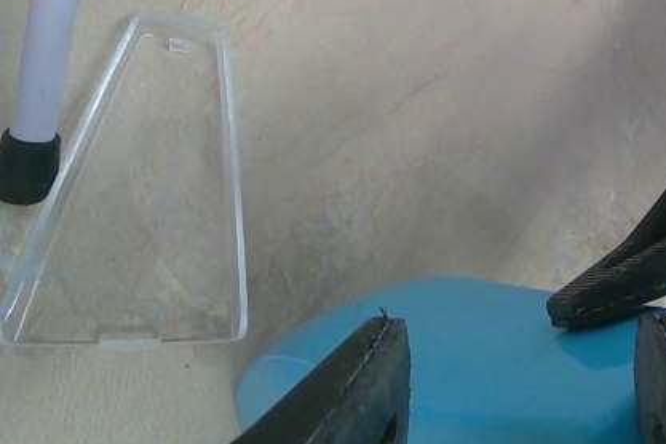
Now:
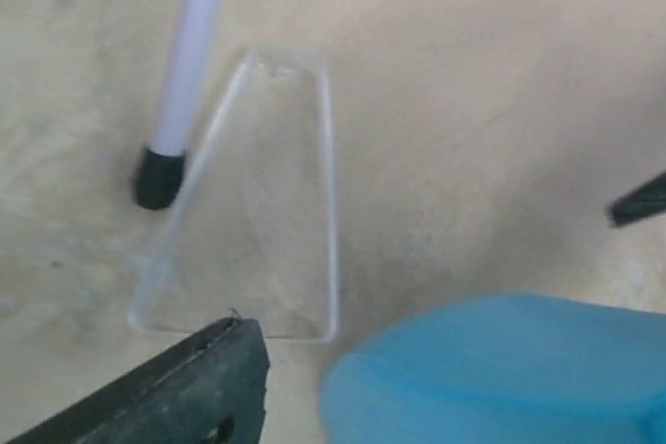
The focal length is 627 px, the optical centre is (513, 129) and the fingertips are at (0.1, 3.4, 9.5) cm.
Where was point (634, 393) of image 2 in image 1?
[586, 410]
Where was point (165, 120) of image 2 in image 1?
[28, 102]
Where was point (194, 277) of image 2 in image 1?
[75, 279]
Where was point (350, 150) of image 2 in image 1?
[257, 129]
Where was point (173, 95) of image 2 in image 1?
[35, 73]
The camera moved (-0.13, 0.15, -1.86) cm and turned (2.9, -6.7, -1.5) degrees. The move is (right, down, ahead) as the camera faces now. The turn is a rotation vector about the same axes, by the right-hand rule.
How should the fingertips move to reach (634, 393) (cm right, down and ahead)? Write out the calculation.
Match in image 1: (586, 410)
Lens distortion: small
With the camera's turn undone = (586, 410) rotated by (-2.9, 6.7, 1.5) degrees = (656, 458)
Shift in y = 458 - 393 = 65 px
Pixels from centre = 458 - 129 = 329 px
Depth = (focal length × move down - pixels from centre × move ahead) / shift = (627 × 0.15 - 329 × (-1.86)) / 65 = (94.05 - (-611.94)) / 65 = 705.99 / 65 = 10.9 cm
Right of the camera = (x - centre x) × depth / focal length = (634 - 513) × 10.9 / 627 = 2.1 cm
Down from the camera = (y - centre y) × depth / focal length = (393 - 129) × 10.9 / 627 = 4.6 cm
From the fingertips = (right, down, depth) - fingertips = (2.1, 4.6, 10.9) - (0.1, 3.4, 9.5) = (2.0, 1.2, 1.4) cm
Would the fingertips close on that exact spot? maybe
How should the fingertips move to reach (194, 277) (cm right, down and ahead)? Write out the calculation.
Match in image 1: (75, 279)
Lens distortion: small, but the shift is too small to rely on once the turn is undone
Depth ≈ 26.5 cm
Right of the camera = (x - centre x) × depth / focal length = (194 - 513) × 26.5 / 627 = -13.5 cm
Down from the camera = (y - centre y) × depth / focal length = (277 - 129) × 26.5 / 627 = 6.3 cm
From the fingertips = (right, down, depth) - fingertips = (-13.5, 6.3, 26.5) - (0.1, 3.4, 9.5) = (-13.6, 2.9, 17.0) cm
Would the fingertips close on that exact spot? no
